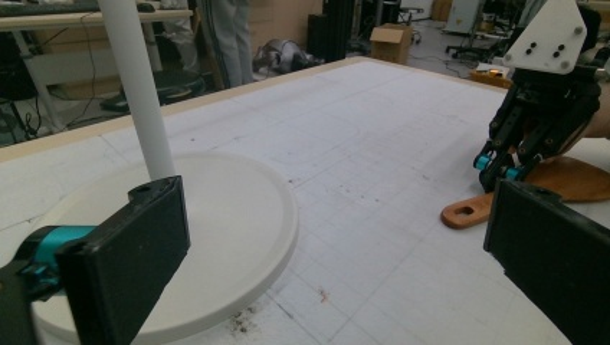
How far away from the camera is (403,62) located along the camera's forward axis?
10.218 ft

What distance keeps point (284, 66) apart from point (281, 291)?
2510 mm

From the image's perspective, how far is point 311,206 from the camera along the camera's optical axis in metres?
0.291

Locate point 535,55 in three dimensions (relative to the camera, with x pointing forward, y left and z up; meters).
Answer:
(0.259, -0.195, 0.098)

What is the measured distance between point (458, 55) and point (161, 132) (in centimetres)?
396.2

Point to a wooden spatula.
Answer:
(547, 181)

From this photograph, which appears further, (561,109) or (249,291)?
(561,109)

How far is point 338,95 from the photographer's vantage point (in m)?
0.553

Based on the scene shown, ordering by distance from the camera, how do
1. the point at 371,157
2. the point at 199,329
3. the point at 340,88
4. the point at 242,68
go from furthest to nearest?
the point at 242,68
the point at 340,88
the point at 371,157
the point at 199,329

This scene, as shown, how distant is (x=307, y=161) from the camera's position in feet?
1.177

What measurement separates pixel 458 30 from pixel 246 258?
184.70 inches

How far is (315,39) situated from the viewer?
313.9 centimetres

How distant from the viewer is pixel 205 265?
21.4 cm

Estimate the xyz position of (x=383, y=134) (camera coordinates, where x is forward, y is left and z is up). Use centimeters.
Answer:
(42.4, -10.8, 5.0)

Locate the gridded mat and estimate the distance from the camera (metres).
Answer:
(374, 144), 0.399 metres

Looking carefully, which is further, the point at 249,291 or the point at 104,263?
the point at 249,291

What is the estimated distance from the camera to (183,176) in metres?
0.305

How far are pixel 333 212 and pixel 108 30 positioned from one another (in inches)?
8.35

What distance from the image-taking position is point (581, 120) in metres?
0.279
